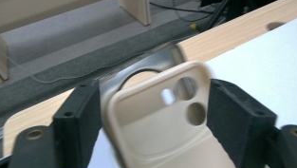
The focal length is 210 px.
camera depth of the beige phone case at pixel x=165, y=132:
6.1 in
further back: the point at x=169, y=75 or the point at x=26, y=141:
the point at x=169, y=75
further back: the point at x=239, y=115 or the point at x=200, y=116:
the point at x=200, y=116
the point at x=202, y=27 camera distance:
65.5 in
